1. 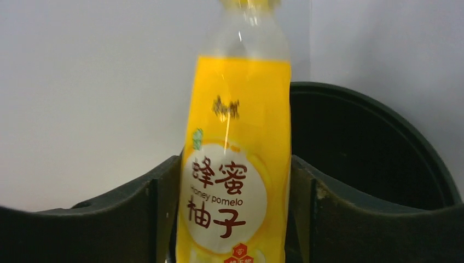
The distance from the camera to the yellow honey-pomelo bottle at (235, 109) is 0.125 meters.
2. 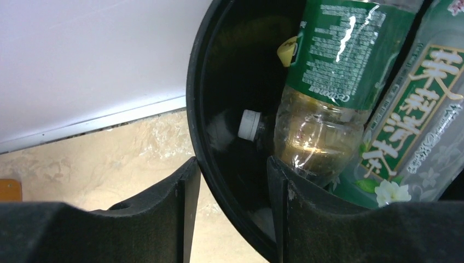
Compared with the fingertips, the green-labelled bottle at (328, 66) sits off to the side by 0.055 meters right.
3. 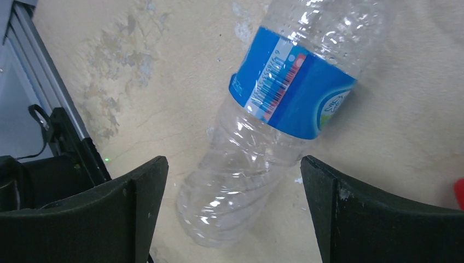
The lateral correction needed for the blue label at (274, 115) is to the right.
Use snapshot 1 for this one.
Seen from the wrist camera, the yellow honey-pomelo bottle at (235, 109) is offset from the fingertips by 0.001 meters right.
